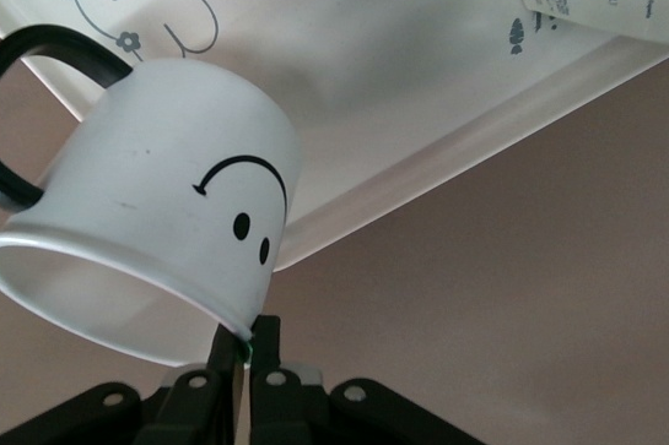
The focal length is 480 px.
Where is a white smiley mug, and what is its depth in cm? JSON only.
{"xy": [144, 247], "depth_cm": 12.3}
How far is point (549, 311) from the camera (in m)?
0.31
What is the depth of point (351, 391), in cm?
10.9
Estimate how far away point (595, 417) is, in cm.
36.8
